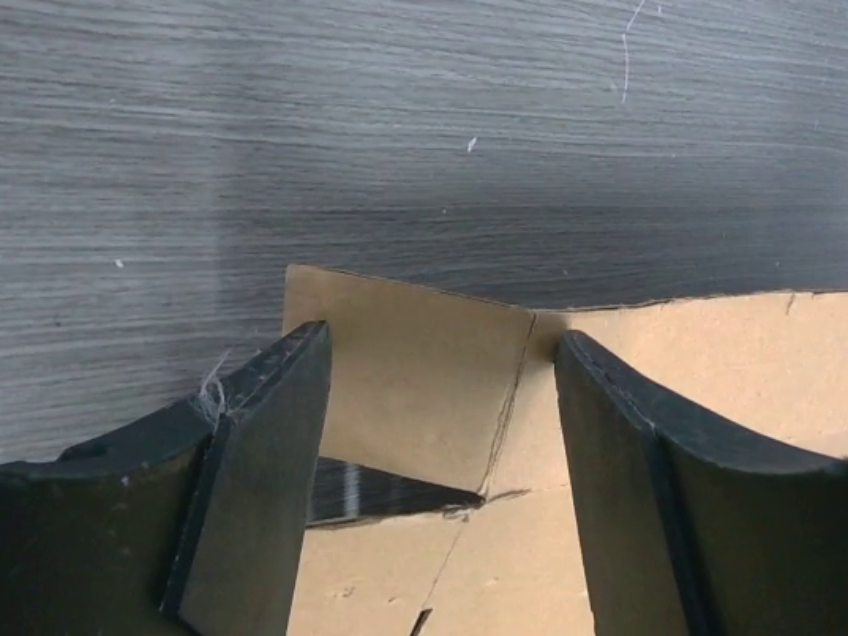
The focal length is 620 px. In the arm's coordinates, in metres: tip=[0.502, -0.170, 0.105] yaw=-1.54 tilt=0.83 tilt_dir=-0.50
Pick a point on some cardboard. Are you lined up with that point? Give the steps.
Cardboard: at (442, 398)
Spot straight below the gripper: (436, 330)
Error right in the picture ≈ 0.001 m
Error up in the picture ≈ -0.017 m
Picture right, in the arm's axes = (cos(yaw), sin(yaw)) = (cos(-1.54), sin(-1.54)) = (0.031, -1.000)
Picture up, in the arm's axes = (-sin(yaw), cos(yaw)) = (1.000, 0.031)
Move = error right × picture right + error up × picture up = 0.001 × (0.031, -1.000) + (-0.017) × (1.000, 0.031) = (-0.017, -0.002) m
New position = tip + move = (0.502, -0.170) + (-0.017, -0.002) = (0.485, -0.172) m
Length of the move = √((-0.017)² + (-0.002)²) = 0.017 m
Lined up (within 0.02 m)? 0.017 < 0.02, so yes
